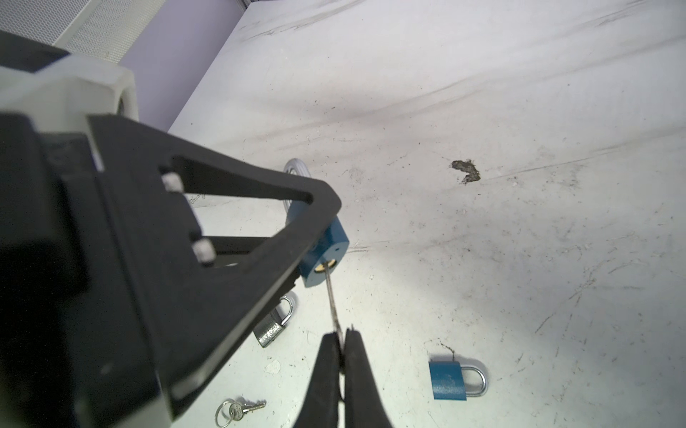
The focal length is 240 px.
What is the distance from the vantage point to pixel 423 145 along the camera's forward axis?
11.15 inches

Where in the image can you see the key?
(331,296)

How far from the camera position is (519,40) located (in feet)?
0.954

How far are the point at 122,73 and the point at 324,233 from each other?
111 millimetres

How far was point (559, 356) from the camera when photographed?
185 millimetres

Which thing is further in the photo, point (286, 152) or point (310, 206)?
point (286, 152)

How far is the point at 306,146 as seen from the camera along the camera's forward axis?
341 millimetres

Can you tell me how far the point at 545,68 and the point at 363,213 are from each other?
0.254m

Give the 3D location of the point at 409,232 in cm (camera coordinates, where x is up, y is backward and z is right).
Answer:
(-2.5, -25.3, 7.4)

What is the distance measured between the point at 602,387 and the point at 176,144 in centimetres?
29.2

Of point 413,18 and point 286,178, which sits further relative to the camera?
point 413,18

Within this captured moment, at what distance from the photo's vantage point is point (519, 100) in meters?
0.265

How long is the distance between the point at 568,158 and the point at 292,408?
347 mm

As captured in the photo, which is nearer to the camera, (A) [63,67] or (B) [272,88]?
(A) [63,67]

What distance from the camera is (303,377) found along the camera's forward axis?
23.6 centimetres

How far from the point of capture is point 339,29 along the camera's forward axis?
16.06 inches

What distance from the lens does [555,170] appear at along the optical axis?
0.754 feet

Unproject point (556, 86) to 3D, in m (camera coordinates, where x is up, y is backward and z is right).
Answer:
(0.121, -0.257, 0.233)
